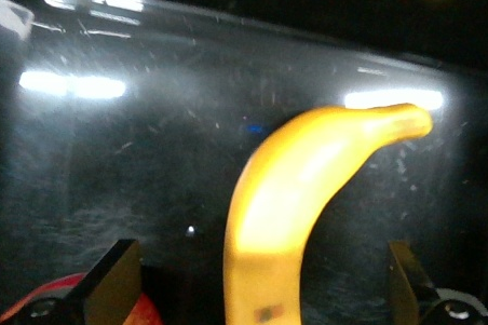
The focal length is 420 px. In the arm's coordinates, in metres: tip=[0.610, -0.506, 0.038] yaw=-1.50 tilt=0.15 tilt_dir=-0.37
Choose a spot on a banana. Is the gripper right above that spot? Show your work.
Banana: pixel (286, 200)
Going straight down, the gripper lands at: (263, 265)
Error right in the image: about 0.010 m
Error up in the image: about 0.025 m
Image right, in the arm's axes = (cos(yaw), sin(yaw)) = (cos(-1.50), sin(-1.50)) = (0.071, -0.997)
Image up, in the arm's axes = (-sin(yaw), cos(yaw)) = (0.997, 0.071)
Move = error right * image right + error up * image up = 0.010 * (0.071, -0.997) + 0.025 * (0.997, 0.071) = (0.026, -0.008) m
Target = tip + move = (0.610, -0.506) + (0.026, -0.008) = (0.636, -0.514) m
Length of the move = sqrt(0.026^2 + (-0.008)^2) = 0.027 m
Lined up (within 0.02 m)? 0.027 >= 0.02, so no
